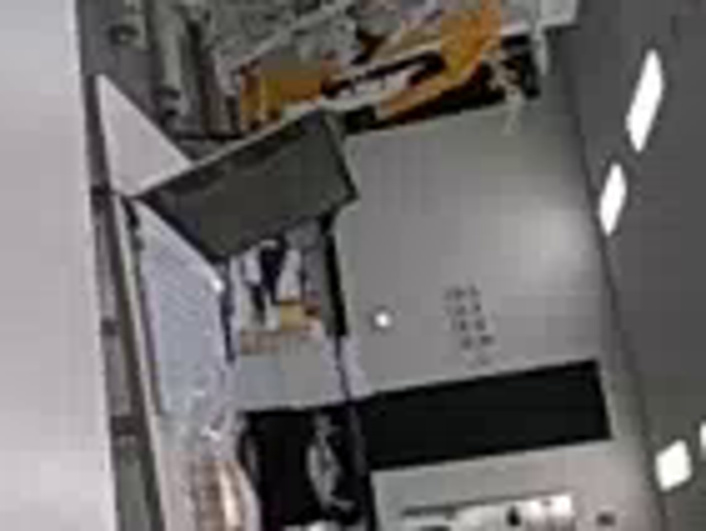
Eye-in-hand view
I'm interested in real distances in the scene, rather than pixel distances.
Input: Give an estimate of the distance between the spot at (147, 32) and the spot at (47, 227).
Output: 4.09 meters
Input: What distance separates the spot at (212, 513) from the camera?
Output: 1.17 meters
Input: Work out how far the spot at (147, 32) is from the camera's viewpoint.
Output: 4.50 meters
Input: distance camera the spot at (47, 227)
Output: 0.58 meters
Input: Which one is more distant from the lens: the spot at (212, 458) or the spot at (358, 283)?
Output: the spot at (358, 283)
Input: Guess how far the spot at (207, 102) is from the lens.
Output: 5.51 meters
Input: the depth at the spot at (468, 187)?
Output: 8.56 meters
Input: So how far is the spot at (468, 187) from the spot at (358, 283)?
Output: 1.09 meters
